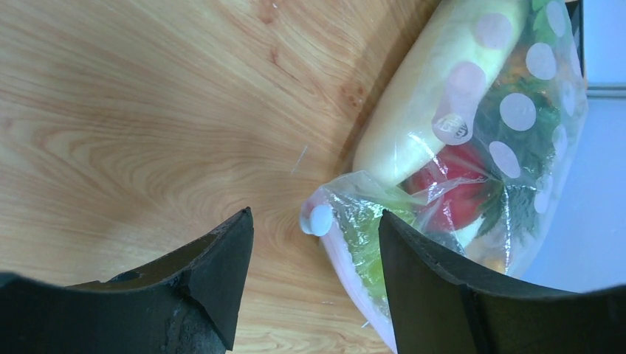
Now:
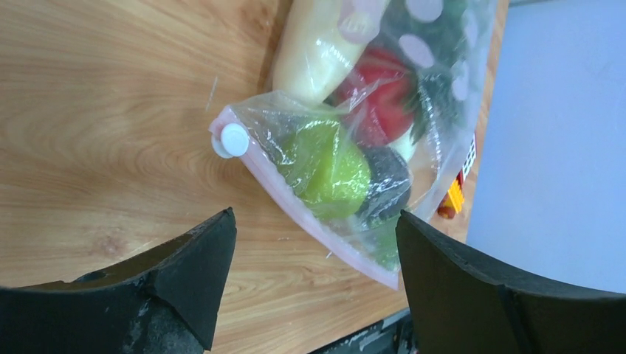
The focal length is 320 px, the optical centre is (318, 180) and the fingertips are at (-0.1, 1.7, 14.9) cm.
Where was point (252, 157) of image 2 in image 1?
[330, 236]
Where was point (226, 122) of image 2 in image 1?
[317, 203]
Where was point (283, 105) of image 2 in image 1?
[366, 188]
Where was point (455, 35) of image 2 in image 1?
[545, 147]
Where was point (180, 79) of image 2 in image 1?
[277, 144]
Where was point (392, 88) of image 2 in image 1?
[472, 188]
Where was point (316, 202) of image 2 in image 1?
[375, 281]
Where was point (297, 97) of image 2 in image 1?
[377, 178]
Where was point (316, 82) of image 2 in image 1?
[398, 168]
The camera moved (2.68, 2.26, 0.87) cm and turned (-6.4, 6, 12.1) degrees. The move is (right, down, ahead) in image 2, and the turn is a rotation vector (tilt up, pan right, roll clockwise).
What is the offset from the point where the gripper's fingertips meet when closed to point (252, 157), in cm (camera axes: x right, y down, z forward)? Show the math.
In image 1: (330, 236)
Lens distortion: small
Corrected for the turn = (330, 236) rotated by (6.4, -6, -12.1) degrees = (304, 200)
Disparity in x = 304 - 252 = 52 px
Pixels from centre = 304 - 318 = -14 px
Depth = (focal length × move right - pixels from centre × move ahead) / disparity = (320 × 2.68 - (-14) × 0.87) / 52 = (857.6 - (-12.18)) / 52 = 869.78 / 52 = 16.7 cm
Right of the camera = (x - centre x) × depth / focal length = (252 - 318) × 16.7 / 320 = -3.4 cm
Down from the camera = (y - centre y) × depth / focal length = (157 - 180) × 16.7 / 320 = -1.2 cm
Offset = (right, down, depth) - fingertips = (-3.4, -1.2, 16.7) - (-0.1, 1.7, 14.9) = (-3.3, -2.9, 1.8) cm
Would the fingertips close on that exact spot? no
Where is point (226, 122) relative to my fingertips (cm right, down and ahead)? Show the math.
In image 1: (317, 203)
Lens distortion: small
Corrected for the turn = (317, 203) rotated by (6.4, -6, -12.1) degrees = (285, 171)
Disparity in x = 285 - 226 = 59 px
Pixels from centre = 285 - 318 = -33 px
Depth = (focal length × move right - pixels from centre × move ahead) / disparity = (320 × 2.68 - (-33) × 0.87) / 59 = (857.6 - (-28.71)) / 59 = 886.31 / 59 = 15.0 cm
Right of the camera = (x - centre x) × depth / focal length = (226 - 318) × 15.0 / 320 = -4.3 cm
Down from the camera = (y - centre y) × depth / focal length = (122 - 180) × 15.0 / 320 = -2.7 cm
Offset = (right, down, depth) - fingertips = (-4.3, -2.7, 15.0) - (-0.1, 1.7, 14.9) = (-4.2, -4.4, 0.1) cm
Would the fingertips close on that exact spot? no
